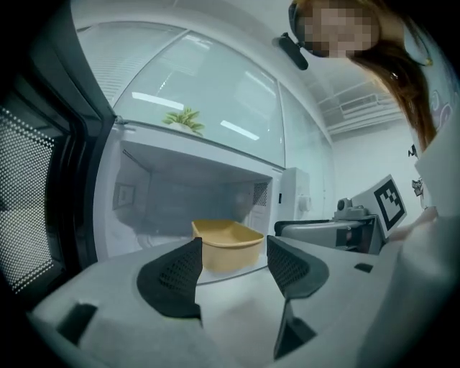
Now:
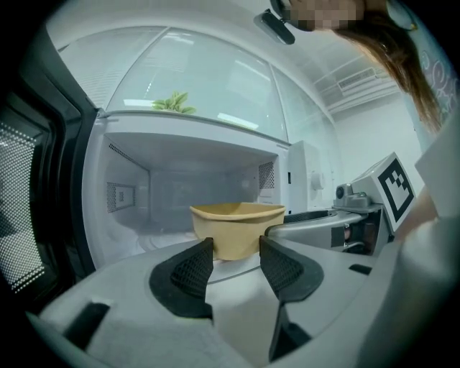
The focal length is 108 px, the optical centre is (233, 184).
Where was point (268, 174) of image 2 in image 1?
[262, 192]
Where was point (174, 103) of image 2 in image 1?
[186, 118]
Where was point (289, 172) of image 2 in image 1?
[280, 194]
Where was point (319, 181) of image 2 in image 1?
[306, 204]
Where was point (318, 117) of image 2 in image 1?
[317, 136]
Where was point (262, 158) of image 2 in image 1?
[258, 178]
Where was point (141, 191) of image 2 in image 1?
[140, 191]
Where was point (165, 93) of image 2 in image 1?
[175, 97]
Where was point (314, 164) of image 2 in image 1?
[304, 188]
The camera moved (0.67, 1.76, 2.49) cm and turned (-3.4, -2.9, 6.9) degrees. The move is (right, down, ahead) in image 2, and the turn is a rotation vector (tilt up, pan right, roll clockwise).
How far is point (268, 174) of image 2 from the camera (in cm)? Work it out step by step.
In image 1: (262, 192)
Lens distortion: small
Without the rotation = (262, 192) rotated by (3.4, 2.9, -6.9) degrees = (268, 182)
Shift in y = 182 - 174 = 8 px, too small to triangulate
Estimated depth ≈ 22.3 cm
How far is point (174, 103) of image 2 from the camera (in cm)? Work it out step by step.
In image 1: (186, 118)
Lens distortion: too large to triangulate
Estimated depth ≈ 16.3 cm
